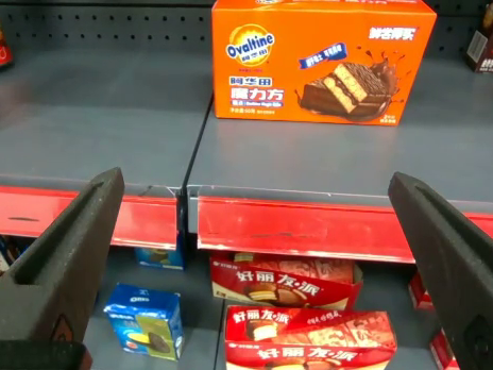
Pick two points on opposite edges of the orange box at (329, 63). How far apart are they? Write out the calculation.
True size ≈ 16.7 cm
Opposite edges: (213, 63), (421, 63)
Size in the image = 421 - 213 = 208 px
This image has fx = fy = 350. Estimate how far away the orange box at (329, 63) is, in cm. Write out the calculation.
Distance = focal length × true size / size in the image = 350 × 16.7 / 208 = 28.1 cm
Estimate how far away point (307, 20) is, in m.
0.263
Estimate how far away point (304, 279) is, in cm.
53.4
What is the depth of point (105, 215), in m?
0.105
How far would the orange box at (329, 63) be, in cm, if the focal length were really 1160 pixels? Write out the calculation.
Distance = focal length × true size / size in the image = 1160 × 16.7 / 208 = 93.1 cm
